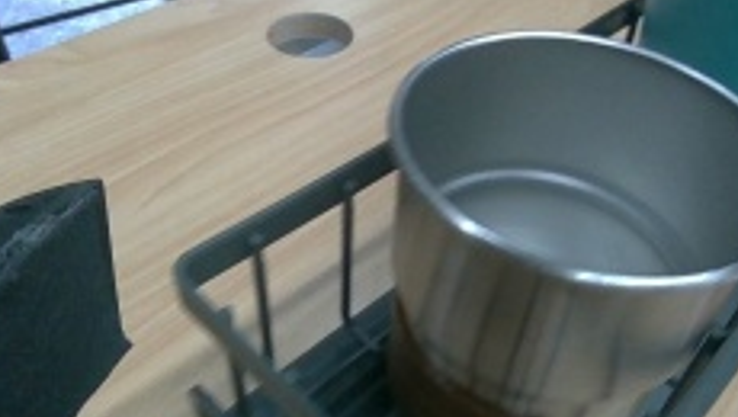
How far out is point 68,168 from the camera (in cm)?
31.4

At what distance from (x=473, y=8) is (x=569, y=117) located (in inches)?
10.97

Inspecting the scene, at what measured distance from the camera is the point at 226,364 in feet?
0.804

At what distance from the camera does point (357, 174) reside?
0.555 feet

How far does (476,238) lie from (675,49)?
0.115 m

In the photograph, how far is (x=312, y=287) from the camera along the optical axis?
270 millimetres

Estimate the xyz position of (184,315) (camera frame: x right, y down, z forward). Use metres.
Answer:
(-0.068, 0.040, 0.258)

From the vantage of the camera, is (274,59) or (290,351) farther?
(274,59)

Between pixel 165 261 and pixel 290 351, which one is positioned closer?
pixel 290 351

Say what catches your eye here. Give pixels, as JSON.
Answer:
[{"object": "steel cup", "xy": [575, 251]}]

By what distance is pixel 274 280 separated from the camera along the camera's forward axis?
272 mm

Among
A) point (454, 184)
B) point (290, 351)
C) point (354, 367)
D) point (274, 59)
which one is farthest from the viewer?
point (274, 59)

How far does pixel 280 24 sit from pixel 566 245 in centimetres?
28.8

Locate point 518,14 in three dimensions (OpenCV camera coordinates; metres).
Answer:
(0.093, -0.121, 0.427)

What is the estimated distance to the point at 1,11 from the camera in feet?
4.947

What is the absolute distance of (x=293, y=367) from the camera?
0.655 ft

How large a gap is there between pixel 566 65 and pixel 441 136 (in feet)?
0.113

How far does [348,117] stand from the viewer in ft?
1.139
